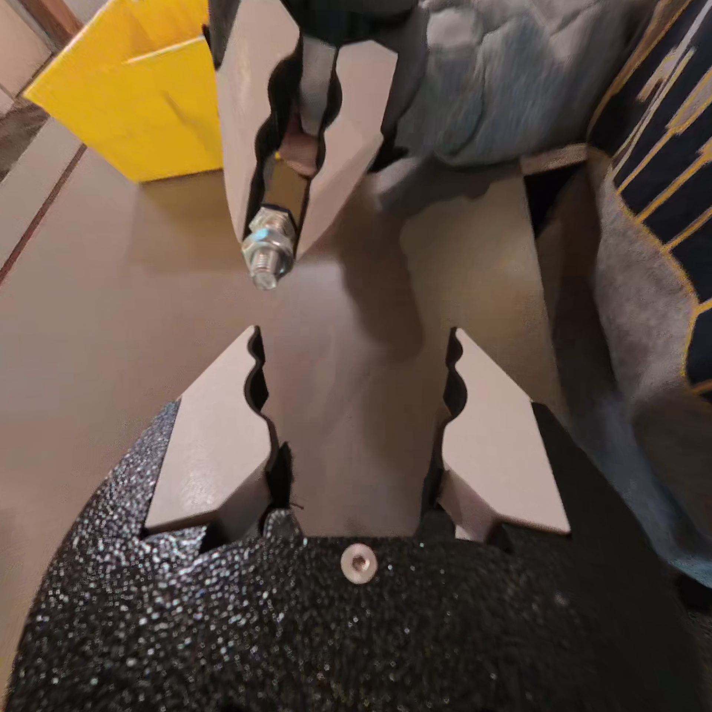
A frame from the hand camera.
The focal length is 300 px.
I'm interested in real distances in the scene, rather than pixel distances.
The vector from the spot at x=503, y=491 to the spot at x=221, y=238 has a length of 31.3 cm.
The spot at x=65, y=158 is more remote from the camera than the spot at x=51, y=533 by 25.4 cm.
The camera sees the spot at x=477, y=406 at a depth of 8.7 cm.
The camera's distance to the spot at x=221, y=238 comes out to 29.0 cm.
Between the spot at x=503, y=491 and the spot at x=564, y=371, the one that comes first in depth is the spot at x=503, y=491.
The actual distance between the spot at x=51, y=533 and the spot at x=564, y=371 is close to 40.0 cm.
The distance between the lens and the spot at x=209, y=299 is 26.2 cm.
